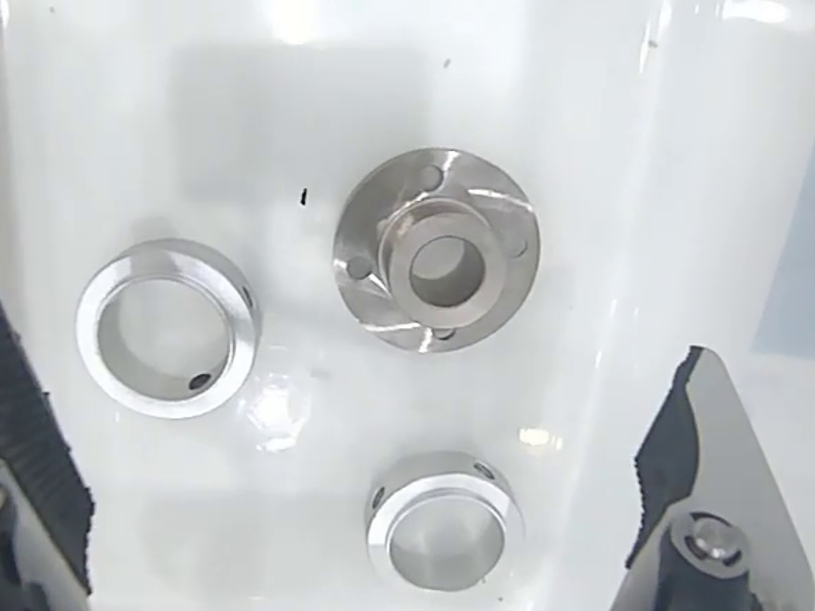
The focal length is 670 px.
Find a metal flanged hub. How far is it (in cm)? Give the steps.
Position in the image: (434, 247)
Edges: (362, 323), (509, 176)
Apparent span = sqrt((509 - 362)**2 + (323 - 176)**2) = 208 px
Actual span ~ 5.6 cm
Distance = focal length * actual span / apparent span = 670 * 5.6 / 208 = 18.0 cm
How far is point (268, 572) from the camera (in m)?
0.23
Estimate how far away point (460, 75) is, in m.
0.17
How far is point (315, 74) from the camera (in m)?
0.17
